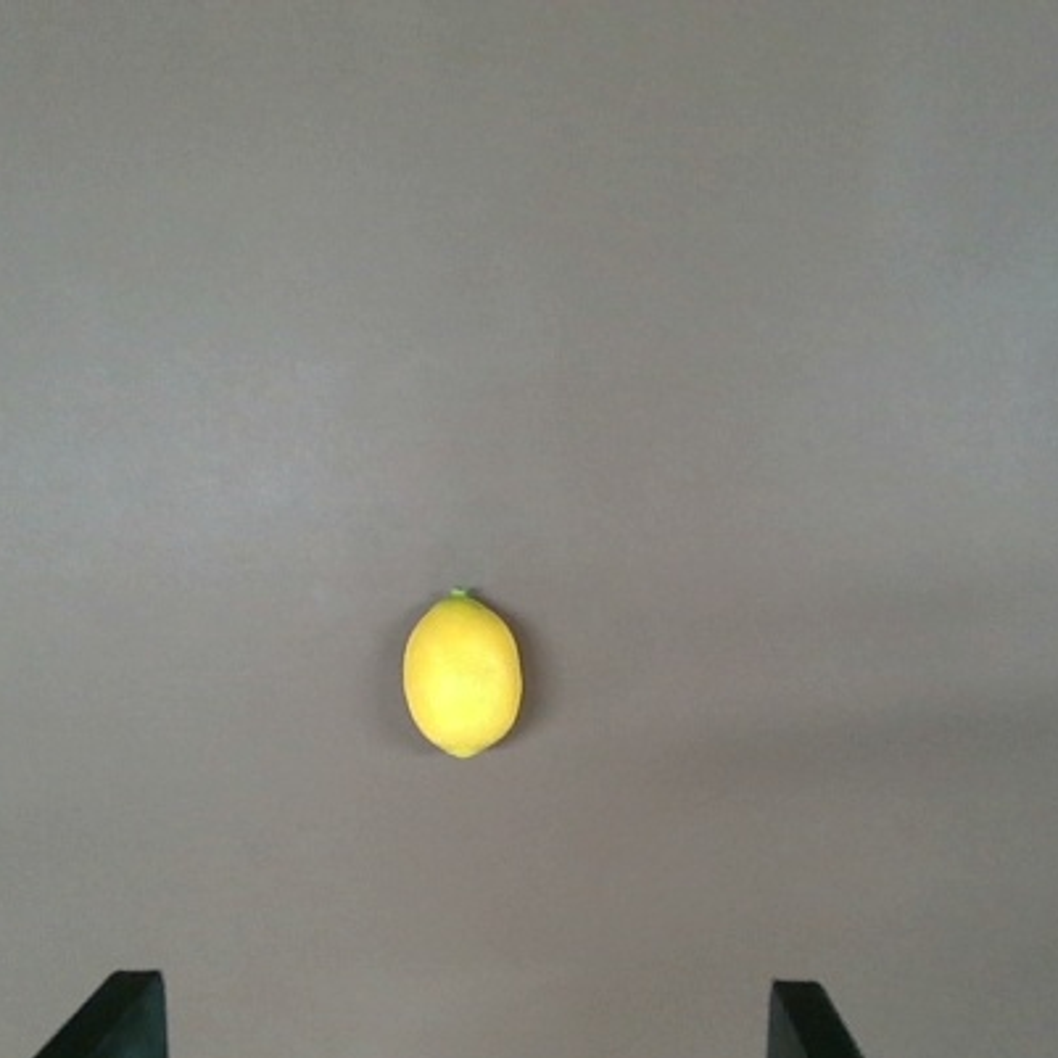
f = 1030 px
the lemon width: 63 mm
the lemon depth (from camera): 549 mm
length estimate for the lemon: 90 mm
